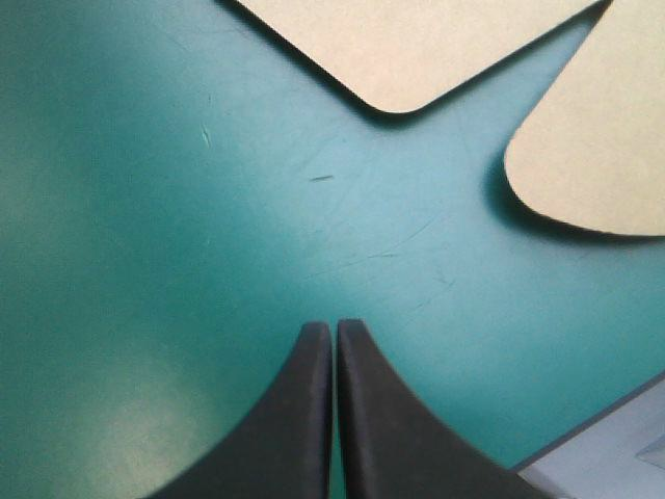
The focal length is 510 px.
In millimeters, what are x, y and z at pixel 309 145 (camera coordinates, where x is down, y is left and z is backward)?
(-33, 8, -217)

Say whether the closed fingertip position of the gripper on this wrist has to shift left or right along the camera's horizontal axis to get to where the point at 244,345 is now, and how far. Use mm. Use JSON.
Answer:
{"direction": "left", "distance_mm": 35}

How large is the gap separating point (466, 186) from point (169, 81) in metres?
0.14

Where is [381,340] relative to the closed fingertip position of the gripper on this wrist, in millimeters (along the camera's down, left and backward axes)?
(14, -19, -82)

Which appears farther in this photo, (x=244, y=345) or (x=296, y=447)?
(x=244, y=345)

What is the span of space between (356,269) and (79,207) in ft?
0.39

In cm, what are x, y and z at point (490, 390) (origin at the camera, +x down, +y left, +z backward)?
(6.4, -6.2, -19.8)

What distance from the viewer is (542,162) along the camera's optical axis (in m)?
0.21

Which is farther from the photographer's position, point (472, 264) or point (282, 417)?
point (472, 264)

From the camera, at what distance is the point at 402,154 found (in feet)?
0.70

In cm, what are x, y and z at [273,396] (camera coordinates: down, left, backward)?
(2.8, 0.9, -8.4)

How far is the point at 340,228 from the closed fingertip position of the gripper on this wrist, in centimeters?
9.5

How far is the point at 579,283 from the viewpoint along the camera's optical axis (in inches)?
8.01

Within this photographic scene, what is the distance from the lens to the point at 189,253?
0.21 m

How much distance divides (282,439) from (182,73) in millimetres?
190

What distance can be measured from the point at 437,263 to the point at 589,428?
0.08 metres

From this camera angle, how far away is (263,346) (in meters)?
0.20

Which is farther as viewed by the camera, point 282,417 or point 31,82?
point 31,82

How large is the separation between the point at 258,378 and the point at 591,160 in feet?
0.52

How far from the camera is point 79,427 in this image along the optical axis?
20.0 cm

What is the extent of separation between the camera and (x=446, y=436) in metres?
0.07

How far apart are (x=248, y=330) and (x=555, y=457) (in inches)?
4.96

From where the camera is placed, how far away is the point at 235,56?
0.23 metres

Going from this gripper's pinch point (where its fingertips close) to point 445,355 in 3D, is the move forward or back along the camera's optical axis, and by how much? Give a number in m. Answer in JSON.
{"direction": "forward", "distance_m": 0.080}

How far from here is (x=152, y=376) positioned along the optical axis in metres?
0.20
